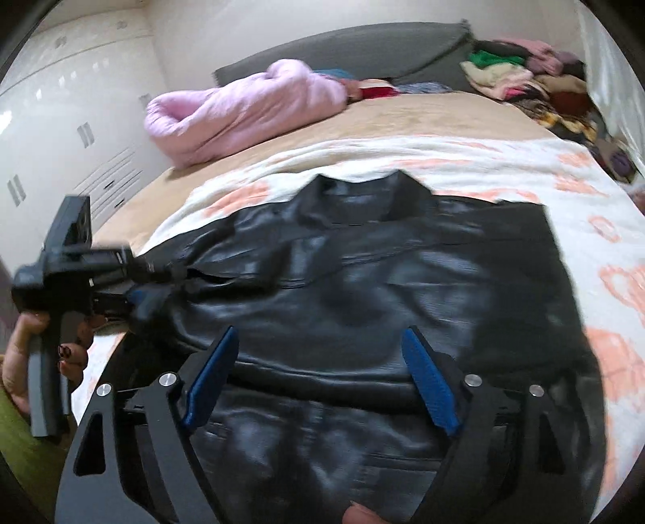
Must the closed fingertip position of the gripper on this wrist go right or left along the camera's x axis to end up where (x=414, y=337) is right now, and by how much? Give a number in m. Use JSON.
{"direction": "right", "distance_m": 0.042}

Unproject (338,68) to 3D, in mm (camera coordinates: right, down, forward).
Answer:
(125, -1418, 1379)

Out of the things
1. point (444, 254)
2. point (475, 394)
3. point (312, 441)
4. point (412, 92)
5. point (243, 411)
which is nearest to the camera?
point (475, 394)

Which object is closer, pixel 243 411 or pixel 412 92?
pixel 243 411

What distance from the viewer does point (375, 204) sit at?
278mm

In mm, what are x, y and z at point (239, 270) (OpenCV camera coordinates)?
(-77, 6, 225)

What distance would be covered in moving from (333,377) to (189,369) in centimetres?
8.6

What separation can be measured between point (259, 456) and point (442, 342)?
131mm

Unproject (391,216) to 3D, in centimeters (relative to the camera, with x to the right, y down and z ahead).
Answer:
(7.2, -4.8, 24.2)

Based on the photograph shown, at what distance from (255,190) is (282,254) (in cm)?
24.7

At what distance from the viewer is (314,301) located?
189 millimetres

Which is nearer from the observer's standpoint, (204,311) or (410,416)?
(410,416)

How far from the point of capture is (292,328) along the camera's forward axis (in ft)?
0.575

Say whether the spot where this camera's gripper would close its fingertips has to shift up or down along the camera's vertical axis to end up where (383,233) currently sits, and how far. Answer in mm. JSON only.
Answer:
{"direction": "up", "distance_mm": 64}

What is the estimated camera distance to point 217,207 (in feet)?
1.407

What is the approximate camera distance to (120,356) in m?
0.191

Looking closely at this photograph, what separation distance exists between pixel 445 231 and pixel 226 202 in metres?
0.380

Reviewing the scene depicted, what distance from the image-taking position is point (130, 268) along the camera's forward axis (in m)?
0.150

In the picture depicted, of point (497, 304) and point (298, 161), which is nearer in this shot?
point (497, 304)

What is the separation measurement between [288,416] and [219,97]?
100.0 cm

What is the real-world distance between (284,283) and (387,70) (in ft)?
5.971

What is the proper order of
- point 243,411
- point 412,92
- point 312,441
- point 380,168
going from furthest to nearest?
1. point 412,92
2. point 380,168
3. point 243,411
4. point 312,441

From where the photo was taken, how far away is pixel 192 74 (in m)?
1.619

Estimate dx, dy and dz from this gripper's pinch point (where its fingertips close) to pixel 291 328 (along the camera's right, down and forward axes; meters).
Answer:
(-0.022, 0.011, 0.046)

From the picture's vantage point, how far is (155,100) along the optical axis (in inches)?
28.44

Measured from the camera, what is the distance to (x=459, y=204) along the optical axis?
0.790ft

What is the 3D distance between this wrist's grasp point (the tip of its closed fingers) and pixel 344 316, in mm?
45
